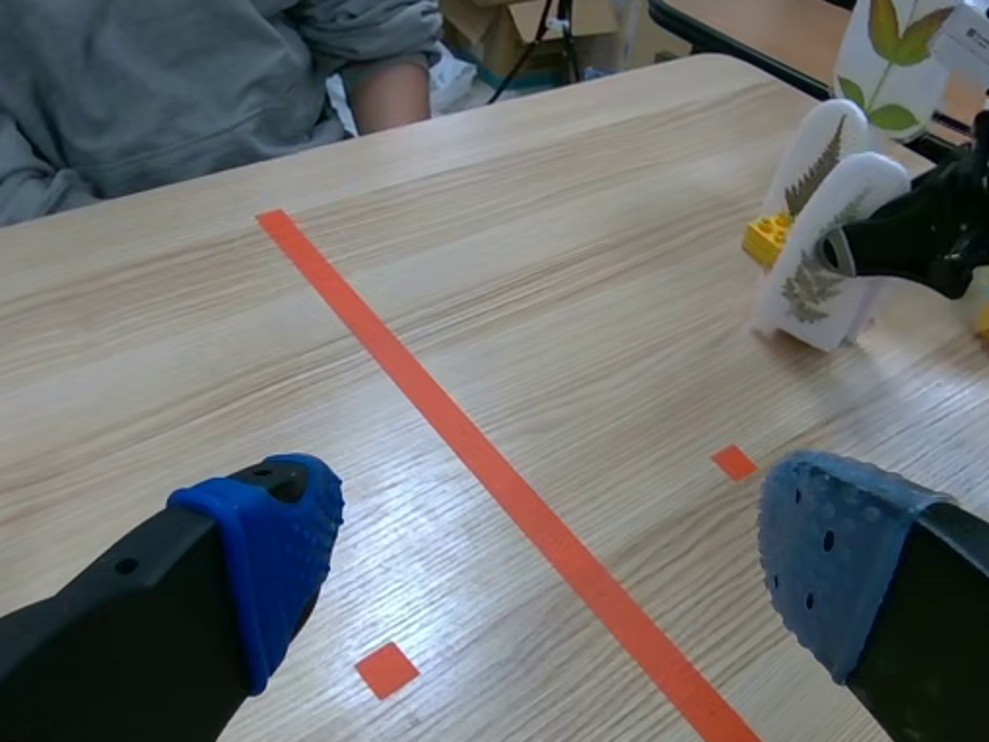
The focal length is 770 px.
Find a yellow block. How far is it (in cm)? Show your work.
Pixel: (766, 236)
Edge pixels: (754, 258), (775, 217)
Size in pixels = √((775 - 754)² + (258 - 217)²) = 46 px
Real size ≈ 3.3 cm
Distance from the camera = focal length · real size / size in pixels = 770 · 3.3 / 46 = 55.2 cm
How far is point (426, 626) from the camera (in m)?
0.336
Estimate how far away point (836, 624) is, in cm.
10.5
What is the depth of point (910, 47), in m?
0.502
